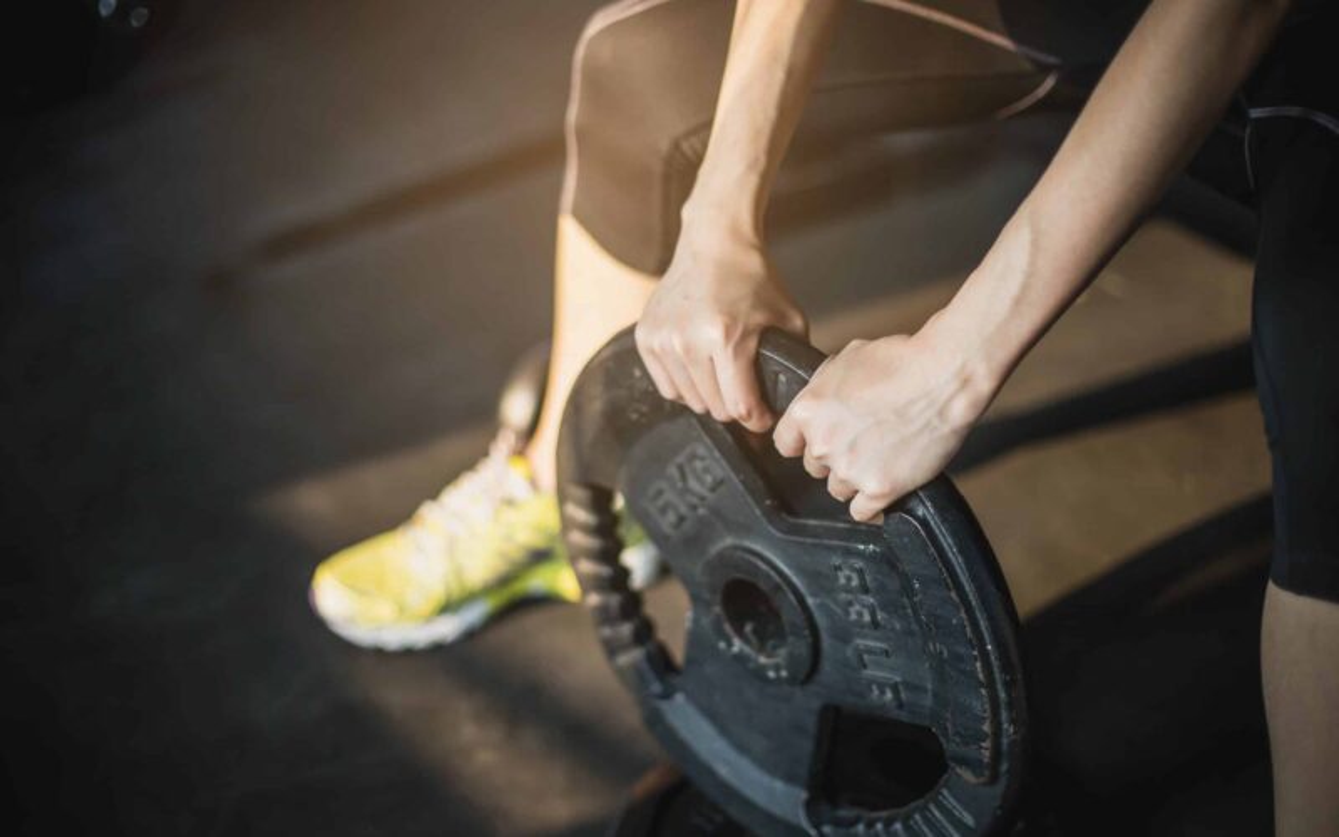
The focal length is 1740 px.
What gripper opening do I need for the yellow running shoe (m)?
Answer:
0.10m
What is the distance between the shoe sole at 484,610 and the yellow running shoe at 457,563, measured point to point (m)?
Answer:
0.05m
